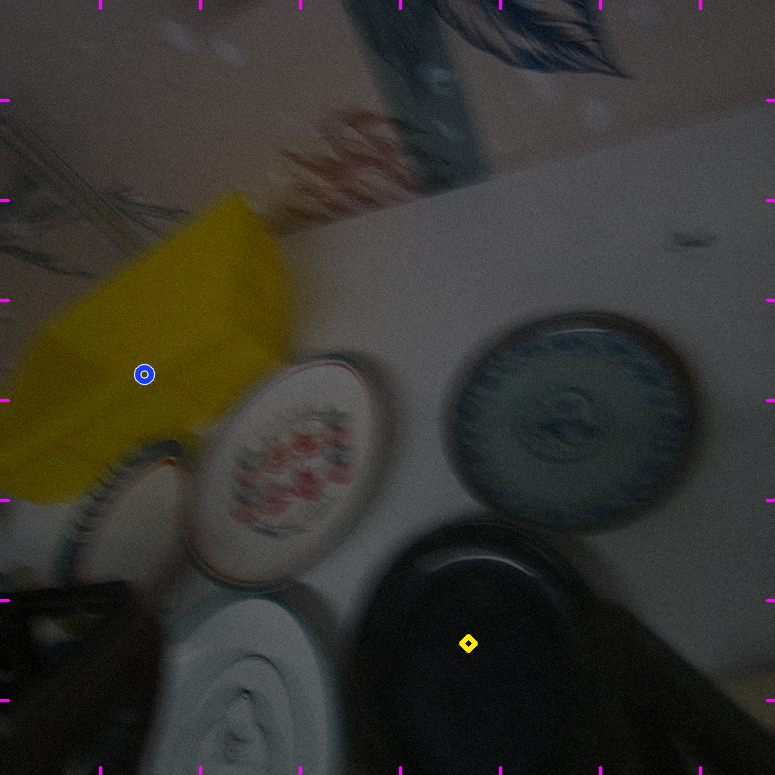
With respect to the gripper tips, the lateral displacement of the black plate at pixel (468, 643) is 4 cm right.
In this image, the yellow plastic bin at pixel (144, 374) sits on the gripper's left.
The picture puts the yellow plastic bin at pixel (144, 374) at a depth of 41 cm.
